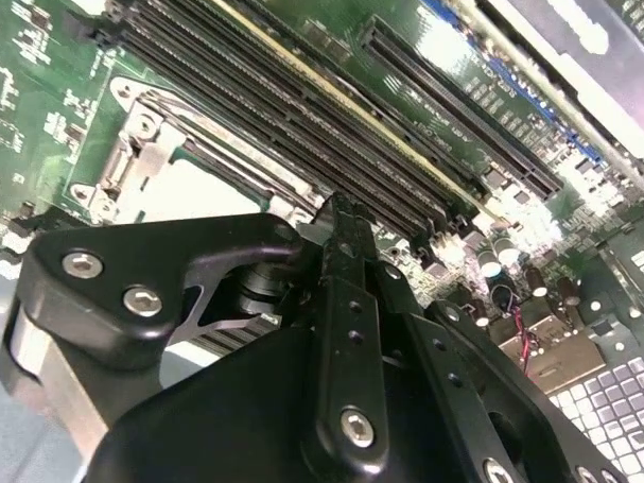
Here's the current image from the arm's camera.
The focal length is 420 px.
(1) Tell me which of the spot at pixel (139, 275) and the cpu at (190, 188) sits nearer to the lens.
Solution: The spot at pixel (139, 275) is nearer.
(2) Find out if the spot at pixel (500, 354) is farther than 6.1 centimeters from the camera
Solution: Yes.
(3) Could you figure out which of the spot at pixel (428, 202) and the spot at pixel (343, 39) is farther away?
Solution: The spot at pixel (428, 202) is the more distant one.
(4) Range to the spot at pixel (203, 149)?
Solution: Roughly 15.8 centimeters.
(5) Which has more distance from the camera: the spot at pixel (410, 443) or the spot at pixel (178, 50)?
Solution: The spot at pixel (178, 50) is deeper.
